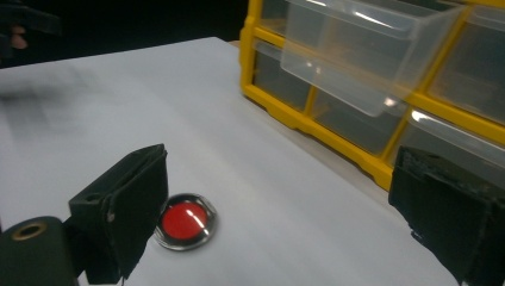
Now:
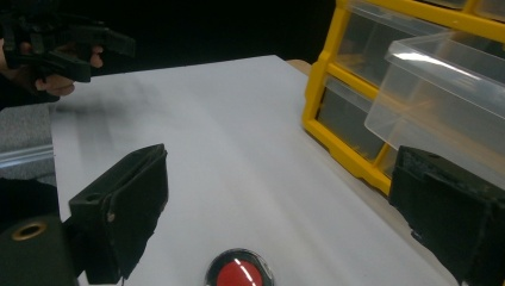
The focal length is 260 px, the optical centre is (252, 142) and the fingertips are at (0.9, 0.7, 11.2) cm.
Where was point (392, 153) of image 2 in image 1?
[321, 98]
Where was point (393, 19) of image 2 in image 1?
out of view
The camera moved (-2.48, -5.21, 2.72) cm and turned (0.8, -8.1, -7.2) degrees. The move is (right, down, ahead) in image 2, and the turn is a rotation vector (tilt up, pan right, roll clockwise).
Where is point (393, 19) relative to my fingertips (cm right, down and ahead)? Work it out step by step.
Match in image 1: out of view, so can't triangulate
Depth ≈ 26.6 cm
Right of the camera ≈ 14.7 cm
Down from the camera ≈ -12.7 cm
From the fingertips = (right, down, depth) − fingertips = (14.7, -12.7, 26.6) − (0.9, 0.7, 11.2) = (13.8, -13.4, 15.4) cm
Would the fingertips close on that exact spot? no
